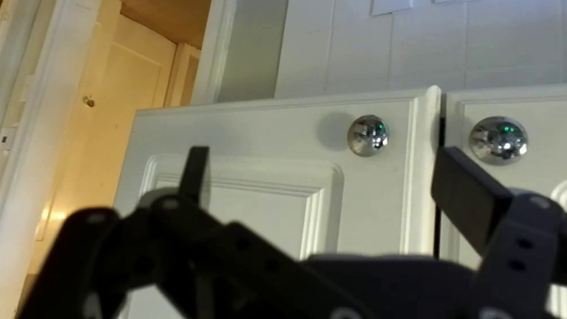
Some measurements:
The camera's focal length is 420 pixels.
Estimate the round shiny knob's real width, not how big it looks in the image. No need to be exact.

3 cm

